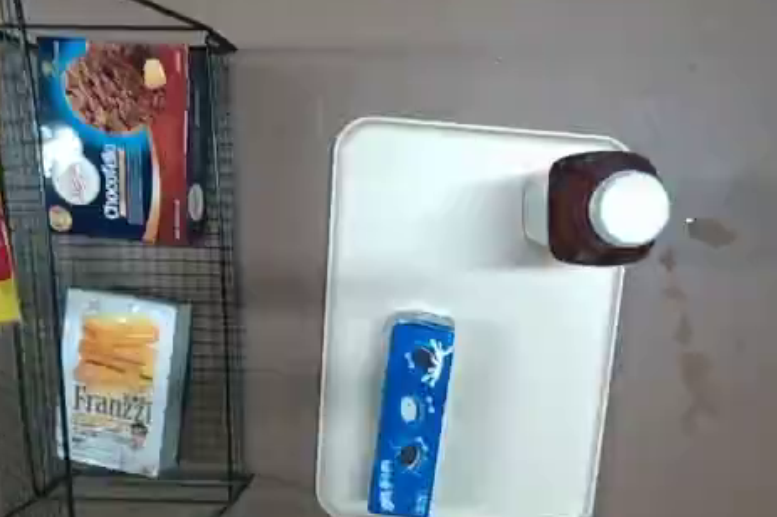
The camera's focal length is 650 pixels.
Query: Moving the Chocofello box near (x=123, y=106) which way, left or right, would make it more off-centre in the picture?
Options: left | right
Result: left
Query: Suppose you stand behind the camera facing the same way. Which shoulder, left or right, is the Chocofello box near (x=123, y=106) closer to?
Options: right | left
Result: left
